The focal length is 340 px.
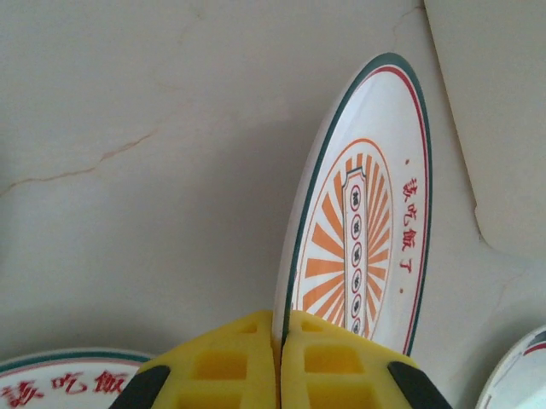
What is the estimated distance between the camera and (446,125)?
226 millimetres

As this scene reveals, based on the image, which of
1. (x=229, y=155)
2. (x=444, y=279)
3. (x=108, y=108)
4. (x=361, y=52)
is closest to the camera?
(x=108, y=108)

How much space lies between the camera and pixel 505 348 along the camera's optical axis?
0.26 metres

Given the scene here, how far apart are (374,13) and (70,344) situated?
243 millimetres

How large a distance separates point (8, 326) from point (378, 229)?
0.18 metres

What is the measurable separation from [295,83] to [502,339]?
24.6 centimetres

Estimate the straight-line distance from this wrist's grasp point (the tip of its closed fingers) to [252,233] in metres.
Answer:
0.09

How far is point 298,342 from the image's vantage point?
7.2cm

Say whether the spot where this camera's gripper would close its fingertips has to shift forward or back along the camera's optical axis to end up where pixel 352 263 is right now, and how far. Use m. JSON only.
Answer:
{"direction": "forward", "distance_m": 0.066}

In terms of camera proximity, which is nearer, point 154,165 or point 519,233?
point 154,165

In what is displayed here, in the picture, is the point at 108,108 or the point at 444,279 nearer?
the point at 108,108

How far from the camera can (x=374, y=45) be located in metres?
0.20

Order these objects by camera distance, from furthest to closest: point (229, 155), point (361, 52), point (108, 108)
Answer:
1. point (361, 52)
2. point (229, 155)
3. point (108, 108)

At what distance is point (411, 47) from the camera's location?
0.21 meters

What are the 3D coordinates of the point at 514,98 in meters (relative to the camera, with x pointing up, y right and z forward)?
(0.057, 0.130, 0.180)

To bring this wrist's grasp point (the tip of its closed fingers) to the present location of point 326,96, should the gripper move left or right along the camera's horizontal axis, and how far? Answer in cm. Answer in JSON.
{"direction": "right", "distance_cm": 2.9}

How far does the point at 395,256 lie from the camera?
0.684 ft

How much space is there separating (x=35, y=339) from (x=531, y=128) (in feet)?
0.86

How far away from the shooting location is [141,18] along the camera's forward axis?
0.16m

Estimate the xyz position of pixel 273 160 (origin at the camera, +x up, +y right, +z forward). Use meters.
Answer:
(0.024, 0.000, 0.183)

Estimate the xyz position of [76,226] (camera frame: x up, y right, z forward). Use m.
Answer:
(-0.010, -0.089, 0.150)

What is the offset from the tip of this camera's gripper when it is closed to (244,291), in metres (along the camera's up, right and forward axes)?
(-0.012, -0.017, 0.085)

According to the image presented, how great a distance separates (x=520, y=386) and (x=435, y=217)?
0.519ft

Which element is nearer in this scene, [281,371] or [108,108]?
[281,371]

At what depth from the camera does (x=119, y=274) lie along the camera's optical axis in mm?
157

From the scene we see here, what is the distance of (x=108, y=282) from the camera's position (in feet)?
0.51

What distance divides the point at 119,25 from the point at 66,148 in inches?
2.44
